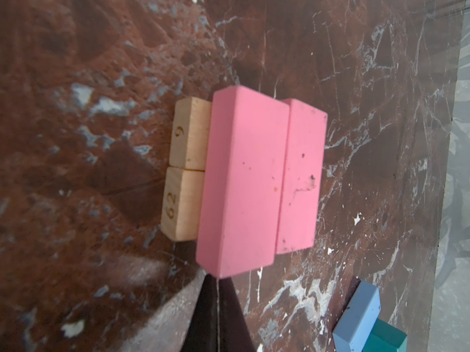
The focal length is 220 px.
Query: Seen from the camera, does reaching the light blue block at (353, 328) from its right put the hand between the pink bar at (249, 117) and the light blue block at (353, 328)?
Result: no
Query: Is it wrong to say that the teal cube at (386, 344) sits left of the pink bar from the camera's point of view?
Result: yes
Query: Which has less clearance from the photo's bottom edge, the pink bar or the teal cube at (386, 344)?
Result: the teal cube
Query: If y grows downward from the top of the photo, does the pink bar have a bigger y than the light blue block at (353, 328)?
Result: no
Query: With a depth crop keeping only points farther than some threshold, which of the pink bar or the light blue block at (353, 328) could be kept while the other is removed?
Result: the light blue block
